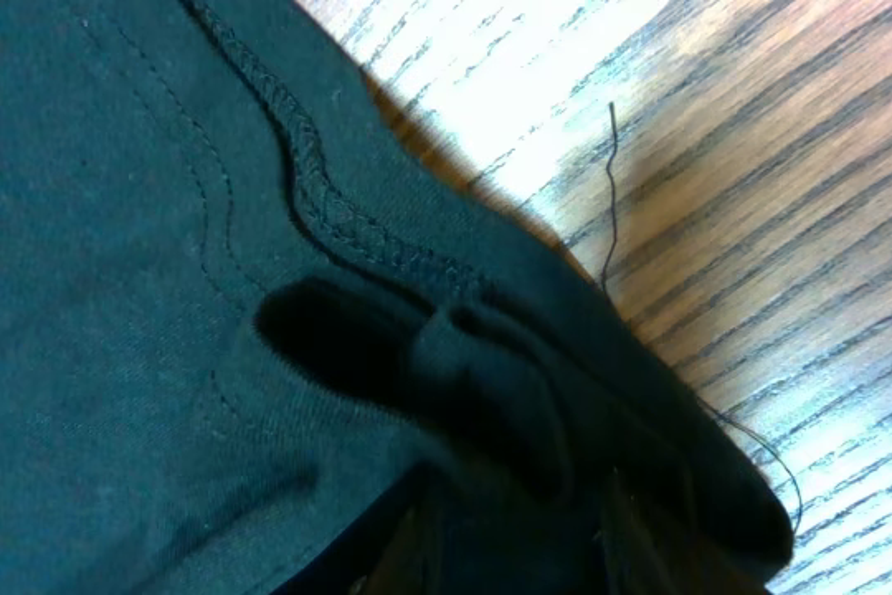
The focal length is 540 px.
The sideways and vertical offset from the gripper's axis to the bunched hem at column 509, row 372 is 2 mm to the left and 21 mm up.
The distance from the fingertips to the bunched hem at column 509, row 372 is 22 mm.
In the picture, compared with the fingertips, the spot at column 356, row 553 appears lower.
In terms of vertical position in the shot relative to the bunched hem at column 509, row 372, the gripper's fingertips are further down.
